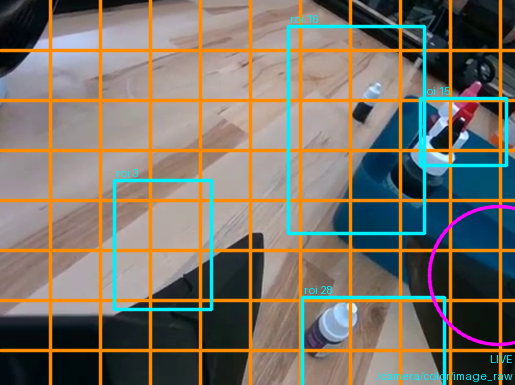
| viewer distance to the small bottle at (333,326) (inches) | 7.8 |
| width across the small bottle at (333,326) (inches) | 0.8 |
